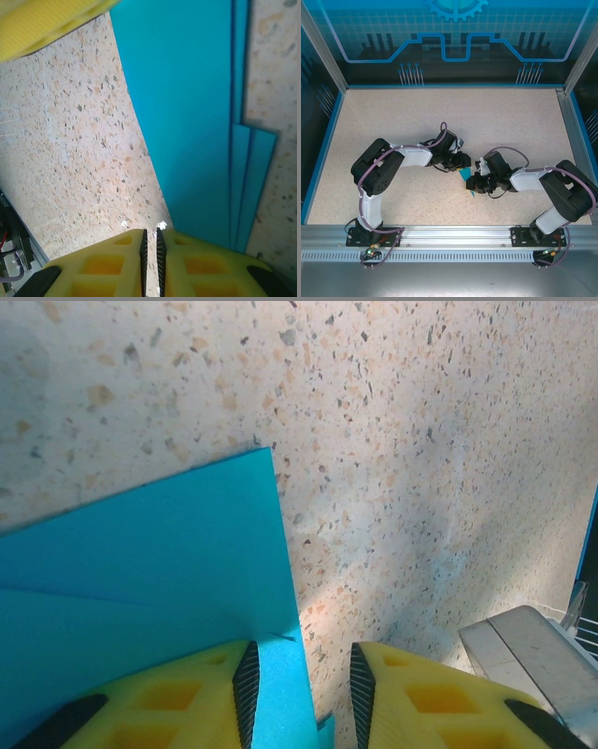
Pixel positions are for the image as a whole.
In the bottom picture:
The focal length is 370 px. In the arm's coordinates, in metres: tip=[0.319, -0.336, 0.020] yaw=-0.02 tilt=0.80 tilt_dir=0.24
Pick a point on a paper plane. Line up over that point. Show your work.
Paper plane: pixel (140, 572)
Spot straight below the gripper: (278, 641)
Error right in the image ≈ -0.034 m
Error up in the image ≈ 0.031 m
Image right, in the arm's axes = (cos(yaw), sin(yaw)) = (cos(-0.02), sin(-0.02)) = (1.000, -0.020)
Image up, in the arm's axes = (-sin(yaw), cos(yaw)) = (0.020, 1.000)
Move = error right × image right + error up × image up = -0.034 × (1.000, -0.020) + 0.031 × (0.020, 1.000) = (-0.033, 0.032) m
Target = tip + move = (0.319, -0.336) + (-0.033, 0.032) = (0.286, -0.304) m
Length of the move = √((-0.033)² + 0.032²) = 0.046 m
Lined up to begin with (within 0.02 m)? 0.046 ≥ 0.02, so no
